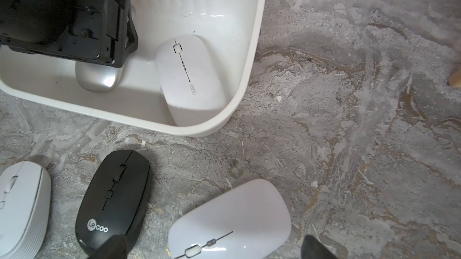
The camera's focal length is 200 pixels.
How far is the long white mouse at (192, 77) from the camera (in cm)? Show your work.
Real span ~ 5.7 cm
Edge pixels: (162, 90), (215, 69)
Apparent span = sqrt((215 - 162)**2 + (90 - 69)**2) = 57 px
Distance = focal length * real span / apparent span = 200 * 5.7 / 57 = 20.0 cm
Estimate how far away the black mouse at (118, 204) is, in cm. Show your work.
Real span ~ 5.8 cm
Edge pixels: (85, 194), (145, 213)
Apparent span = sqrt((145 - 85)**2 + (213 - 194)**2) = 63 px
Distance = focal length * real span / apparent span = 200 * 5.8 / 63 = 18.4 cm
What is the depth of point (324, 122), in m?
0.202
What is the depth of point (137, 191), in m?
0.187
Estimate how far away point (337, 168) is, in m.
0.191
